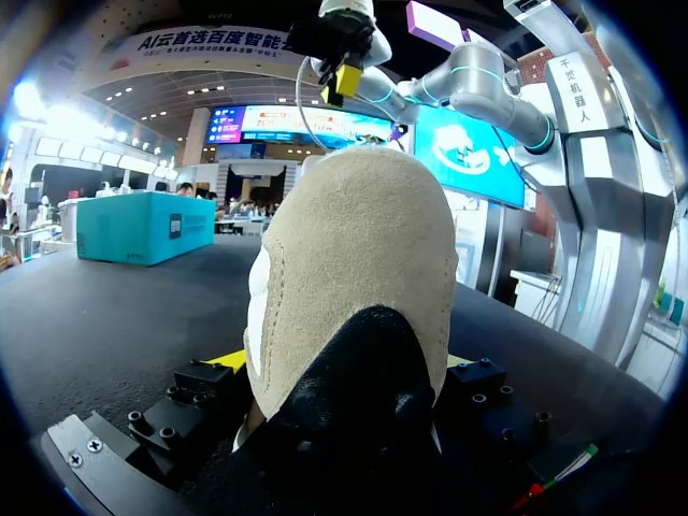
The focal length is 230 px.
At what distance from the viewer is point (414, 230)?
0.062m

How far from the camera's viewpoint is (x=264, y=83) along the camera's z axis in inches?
187.75

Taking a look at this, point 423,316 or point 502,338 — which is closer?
point 423,316

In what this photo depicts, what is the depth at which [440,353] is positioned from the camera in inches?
2.43

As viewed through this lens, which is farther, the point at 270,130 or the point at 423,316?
the point at 270,130

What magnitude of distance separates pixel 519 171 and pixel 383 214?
69.9cm

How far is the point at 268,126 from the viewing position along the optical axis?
5745 millimetres

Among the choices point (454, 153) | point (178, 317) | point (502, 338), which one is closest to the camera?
point (178, 317)

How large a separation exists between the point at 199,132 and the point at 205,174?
1776 millimetres

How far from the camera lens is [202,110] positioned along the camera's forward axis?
5.069 m

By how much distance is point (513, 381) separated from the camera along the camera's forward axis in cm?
12.7

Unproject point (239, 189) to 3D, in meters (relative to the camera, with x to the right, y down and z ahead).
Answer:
(-2.728, -1.961, 5.406)

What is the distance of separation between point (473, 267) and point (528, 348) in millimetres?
2141

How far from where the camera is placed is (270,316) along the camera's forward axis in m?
0.059

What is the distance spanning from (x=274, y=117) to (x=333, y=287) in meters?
7.493

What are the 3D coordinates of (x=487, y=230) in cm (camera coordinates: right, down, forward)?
(129.6, -29.2, 171.2)

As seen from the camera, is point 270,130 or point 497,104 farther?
point 270,130

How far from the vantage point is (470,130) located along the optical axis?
4.403 ft

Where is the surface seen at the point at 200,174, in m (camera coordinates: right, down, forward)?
(-4.032, -2.535, 5.238)

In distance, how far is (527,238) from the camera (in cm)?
147.9

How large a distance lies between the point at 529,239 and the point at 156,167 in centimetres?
861.0

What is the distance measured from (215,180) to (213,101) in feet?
9.574

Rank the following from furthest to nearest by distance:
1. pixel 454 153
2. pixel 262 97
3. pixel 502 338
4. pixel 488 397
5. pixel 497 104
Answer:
1. pixel 262 97
2. pixel 454 153
3. pixel 497 104
4. pixel 502 338
5. pixel 488 397
